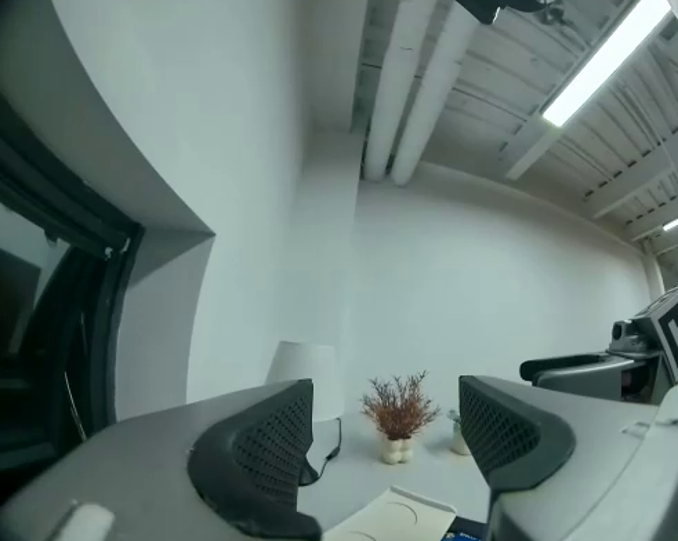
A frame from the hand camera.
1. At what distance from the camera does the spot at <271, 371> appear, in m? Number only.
0.451
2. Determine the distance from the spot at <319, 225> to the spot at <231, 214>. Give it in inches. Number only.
25.0
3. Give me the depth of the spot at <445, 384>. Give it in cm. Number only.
109.1
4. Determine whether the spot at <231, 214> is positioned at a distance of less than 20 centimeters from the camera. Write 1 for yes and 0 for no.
0
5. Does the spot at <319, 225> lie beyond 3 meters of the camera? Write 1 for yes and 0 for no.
0
